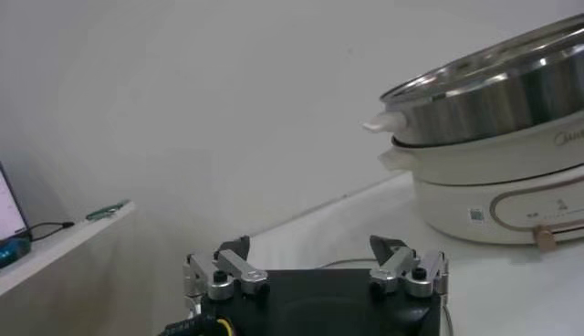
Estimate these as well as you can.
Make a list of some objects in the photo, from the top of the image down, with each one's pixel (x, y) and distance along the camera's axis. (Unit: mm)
- stainless steel steamer pot: [536, 77]; 286 mm
- white electric cooker: [491, 140]; 319 mm
- laptop: [13, 223]; 648 mm

